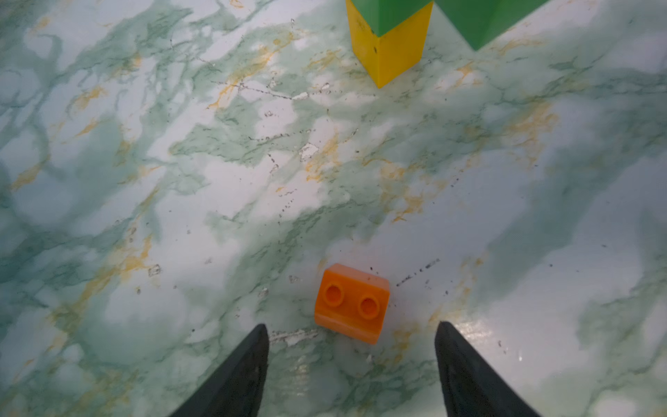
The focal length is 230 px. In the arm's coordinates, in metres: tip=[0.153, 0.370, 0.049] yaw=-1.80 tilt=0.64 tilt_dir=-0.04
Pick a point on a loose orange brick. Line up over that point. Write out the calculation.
Loose orange brick: at (351, 303)
Spot straight below the gripper: (351, 325)
Gap right in the image ~ 0.000 m
Gap up in the image ~ 0.009 m
Image right, in the arm's axes = (cos(yaw), sin(yaw)) = (cos(-1.80), sin(-1.80)) = (-0.227, -0.974)
Image up, in the arm's axes = (-sin(yaw), cos(yaw)) = (0.974, -0.227)
Move = gap right * image right + gap up * image up = 0.000 * (-0.227, -0.974) + 0.009 * (0.974, -0.227) = (0.009, -0.002) m
Target = tip + move = (0.153, 0.370) + (0.009, -0.002) = (0.162, 0.368) m
Distance to move = sqrt(0.009**2 + (-0.002)**2) = 0.009 m
Lined up to begin with (within 0.02 m)? 0.009 < 0.02, so yes
